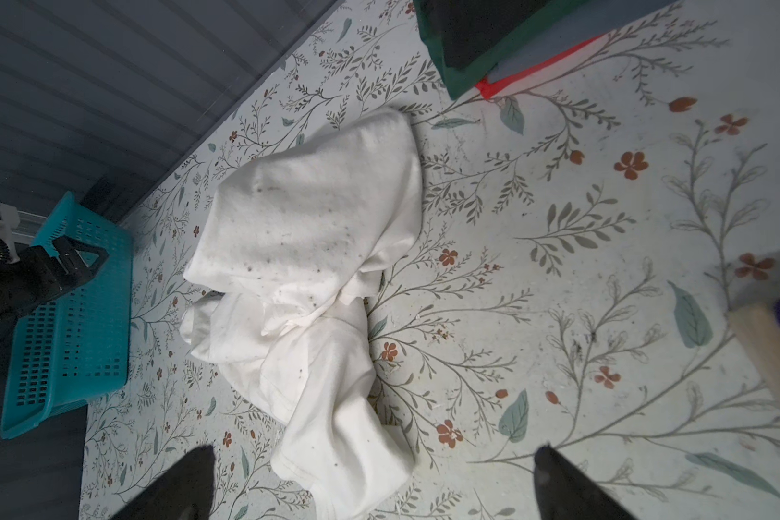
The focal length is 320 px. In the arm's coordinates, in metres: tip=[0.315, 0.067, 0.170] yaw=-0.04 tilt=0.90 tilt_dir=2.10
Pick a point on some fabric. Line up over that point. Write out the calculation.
Fabric: pixel (314, 239)
Going straight down, the gripper lands at: (499, 409)
Offset right in the image: about -0.114 m
Offset up in the image: about 0.119 m
Image right, in the arm's axes = (cos(yaw), sin(yaw)) = (cos(-0.04), sin(-0.04)) = (0.999, -0.040)
Image up, in the arm's axes = (-sin(yaw), cos(yaw)) = (0.040, 0.999)
Move = offset right * image right + offset up * image up = -0.114 * (0.999, -0.040) + 0.119 * (0.040, 0.999) = (-0.109, 0.123) m
New position = tip + move = (0.315, 0.067) + (-0.109, 0.123) = (0.206, 0.190) m
Length of the move = sqrt((-0.109)^2 + 0.123^2) = 0.164 m
Already lined up (within 0.02 m)? 0.164 >= 0.02, so no
